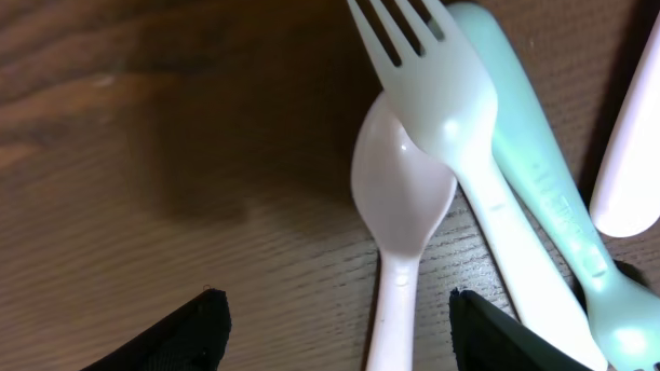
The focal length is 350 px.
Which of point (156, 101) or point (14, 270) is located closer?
point (156, 101)

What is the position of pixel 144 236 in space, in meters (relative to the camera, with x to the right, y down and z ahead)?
(-0.069, 0.019, 0.130)

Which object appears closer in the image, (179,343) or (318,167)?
(179,343)

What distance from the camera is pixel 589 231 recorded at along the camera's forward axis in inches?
4.41

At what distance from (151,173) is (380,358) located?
108 millimetres

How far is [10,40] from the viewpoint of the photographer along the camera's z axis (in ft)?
0.366

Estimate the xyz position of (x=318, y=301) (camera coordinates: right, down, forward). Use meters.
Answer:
(-0.004, 0.044, 0.133)

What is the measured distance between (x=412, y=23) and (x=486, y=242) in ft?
0.252

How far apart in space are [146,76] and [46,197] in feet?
0.203

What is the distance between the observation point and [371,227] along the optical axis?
0.111m

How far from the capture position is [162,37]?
0.108 meters

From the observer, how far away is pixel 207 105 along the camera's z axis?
4.46 inches

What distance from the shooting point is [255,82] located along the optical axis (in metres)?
0.110

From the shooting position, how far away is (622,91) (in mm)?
102

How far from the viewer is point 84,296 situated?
0.462 ft

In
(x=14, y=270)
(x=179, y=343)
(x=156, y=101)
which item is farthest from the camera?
(x=14, y=270)

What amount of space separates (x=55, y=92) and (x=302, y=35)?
84 millimetres

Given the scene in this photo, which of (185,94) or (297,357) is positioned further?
(297,357)

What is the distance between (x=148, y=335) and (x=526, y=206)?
11.4 centimetres

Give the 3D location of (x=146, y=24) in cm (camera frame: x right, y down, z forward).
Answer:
(-5.6, -4.9, 10.7)

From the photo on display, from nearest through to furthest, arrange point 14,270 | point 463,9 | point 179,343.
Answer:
point 179,343 → point 463,9 → point 14,270

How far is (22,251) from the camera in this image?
0.448 ft

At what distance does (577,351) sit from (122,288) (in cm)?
17.3
